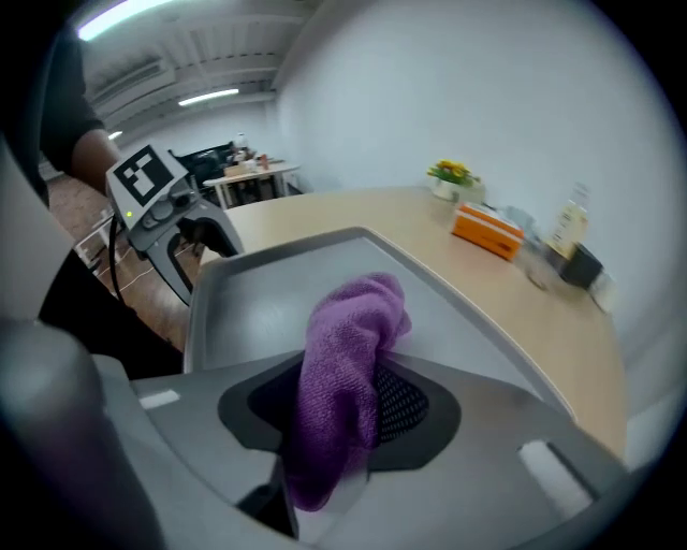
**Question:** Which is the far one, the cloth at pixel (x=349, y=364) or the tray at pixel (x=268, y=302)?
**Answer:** The tray.

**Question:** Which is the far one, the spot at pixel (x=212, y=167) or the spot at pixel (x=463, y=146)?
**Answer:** The spot at pixel (x=212, y=167).

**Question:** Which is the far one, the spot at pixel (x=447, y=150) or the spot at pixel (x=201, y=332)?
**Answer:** The spot at pixel (x=447, y=150).

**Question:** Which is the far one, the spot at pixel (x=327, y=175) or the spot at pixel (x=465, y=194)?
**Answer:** The spot at pixel (x=327, y=175).

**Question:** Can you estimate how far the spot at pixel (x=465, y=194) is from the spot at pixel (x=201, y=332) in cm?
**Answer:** 91.6 cm.

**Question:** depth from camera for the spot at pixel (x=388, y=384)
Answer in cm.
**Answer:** 7.4 cm.

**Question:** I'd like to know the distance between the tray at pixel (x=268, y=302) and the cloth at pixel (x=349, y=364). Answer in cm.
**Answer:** 12.2 cm.

